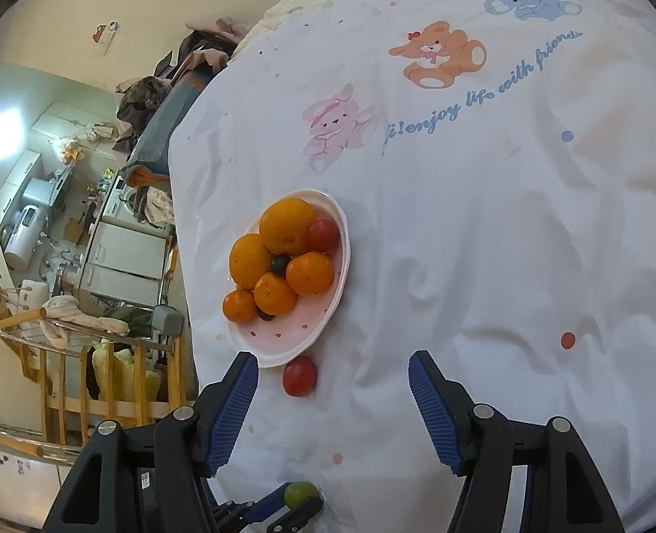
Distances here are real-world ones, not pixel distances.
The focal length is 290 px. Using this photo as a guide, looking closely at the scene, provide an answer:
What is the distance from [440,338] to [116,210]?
2.920 metres

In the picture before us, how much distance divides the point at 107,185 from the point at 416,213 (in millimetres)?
3241

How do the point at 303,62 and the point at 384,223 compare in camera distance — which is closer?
the point at 384,223

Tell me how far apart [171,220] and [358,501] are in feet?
3.081

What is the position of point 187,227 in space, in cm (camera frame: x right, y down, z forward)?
(-25.8, -7.5, 47.8)

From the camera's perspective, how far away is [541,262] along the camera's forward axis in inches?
5.51

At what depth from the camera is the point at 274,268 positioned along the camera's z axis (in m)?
0.282

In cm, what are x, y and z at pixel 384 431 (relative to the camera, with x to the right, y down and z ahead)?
(4.2, 12.1, 18.1)

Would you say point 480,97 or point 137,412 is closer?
point 480,97

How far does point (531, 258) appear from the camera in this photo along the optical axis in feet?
0.478

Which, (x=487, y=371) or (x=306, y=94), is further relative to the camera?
(x=306, y=94)

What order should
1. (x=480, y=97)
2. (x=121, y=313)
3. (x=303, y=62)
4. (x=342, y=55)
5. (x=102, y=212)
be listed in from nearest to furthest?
(x=480, y=97)
(x=342, y=55)
(x=303, y=62)
(x=121, y=313)
(x=102, y=212)

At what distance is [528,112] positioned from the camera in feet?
0.527

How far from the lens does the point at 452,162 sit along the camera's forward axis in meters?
0.203

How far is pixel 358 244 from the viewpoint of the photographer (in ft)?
0.836

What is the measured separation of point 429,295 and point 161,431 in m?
0.177

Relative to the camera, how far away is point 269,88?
18.70 inches

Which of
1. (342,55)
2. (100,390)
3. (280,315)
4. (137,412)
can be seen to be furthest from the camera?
(100,390)

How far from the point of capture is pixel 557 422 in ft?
0.187

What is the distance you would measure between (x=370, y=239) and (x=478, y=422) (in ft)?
0.635

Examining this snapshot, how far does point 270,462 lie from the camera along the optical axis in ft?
0.782

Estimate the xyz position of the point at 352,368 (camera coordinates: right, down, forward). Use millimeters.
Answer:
(19, 82, 220)

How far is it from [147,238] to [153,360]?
1.192 metres
